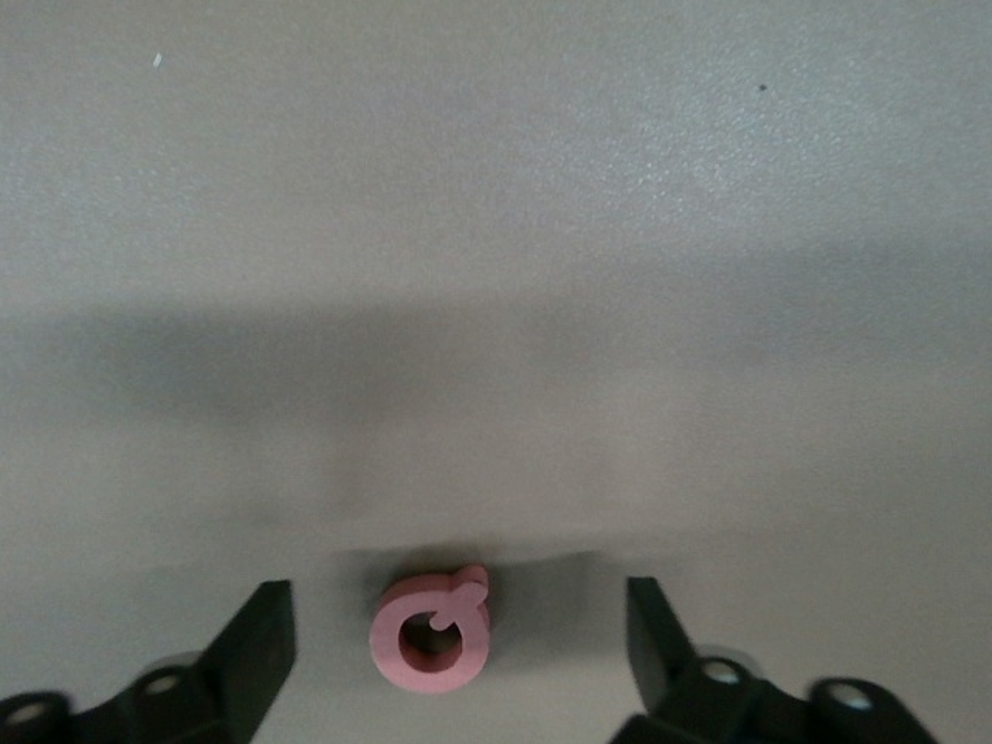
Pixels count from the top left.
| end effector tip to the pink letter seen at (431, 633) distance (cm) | 1.7 |
